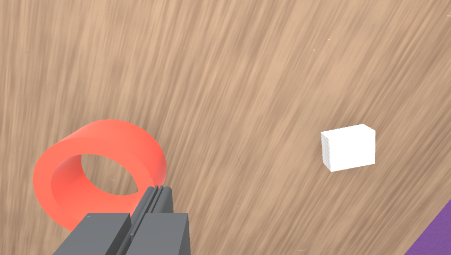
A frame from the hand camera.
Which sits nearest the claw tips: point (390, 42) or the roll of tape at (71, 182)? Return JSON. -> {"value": "roll of tape at (71, 182)"}
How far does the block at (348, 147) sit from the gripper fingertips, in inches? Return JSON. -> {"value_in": 7.6}
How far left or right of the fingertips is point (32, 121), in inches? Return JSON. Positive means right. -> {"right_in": -6.5}
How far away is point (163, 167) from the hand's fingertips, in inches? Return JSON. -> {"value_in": 5.6}
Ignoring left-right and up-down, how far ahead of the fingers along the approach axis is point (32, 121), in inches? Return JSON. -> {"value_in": 5.4}
